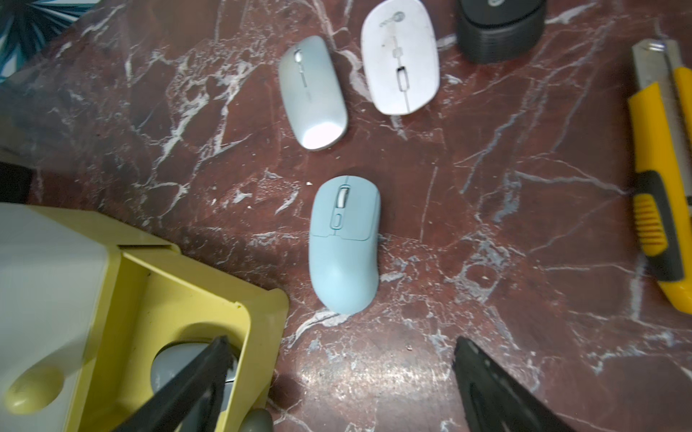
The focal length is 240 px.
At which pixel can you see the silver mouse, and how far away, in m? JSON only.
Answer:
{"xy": [313, 93], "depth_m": 0.224}

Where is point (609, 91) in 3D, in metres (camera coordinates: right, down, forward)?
(0.189, -0.079, 0.170)

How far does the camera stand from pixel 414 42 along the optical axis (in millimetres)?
193

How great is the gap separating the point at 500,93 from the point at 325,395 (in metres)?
0.279

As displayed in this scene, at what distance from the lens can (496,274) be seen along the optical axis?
182mm

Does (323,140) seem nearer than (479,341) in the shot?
No

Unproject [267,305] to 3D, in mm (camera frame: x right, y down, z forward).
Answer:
(-62, 75, 209)

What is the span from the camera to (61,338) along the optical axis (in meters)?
0.197

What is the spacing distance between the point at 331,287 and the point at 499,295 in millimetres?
126

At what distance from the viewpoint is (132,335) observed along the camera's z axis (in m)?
0.292

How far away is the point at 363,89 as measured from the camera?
0.769 feet

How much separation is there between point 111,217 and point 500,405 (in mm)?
462

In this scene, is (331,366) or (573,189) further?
(331,366)

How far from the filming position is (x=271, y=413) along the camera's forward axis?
0.231m

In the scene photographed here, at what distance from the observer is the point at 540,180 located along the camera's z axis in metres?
0.178

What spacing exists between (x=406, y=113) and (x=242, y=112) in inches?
7.49

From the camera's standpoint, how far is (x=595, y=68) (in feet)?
0.571

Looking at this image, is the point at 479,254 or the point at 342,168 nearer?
the point at 479,254
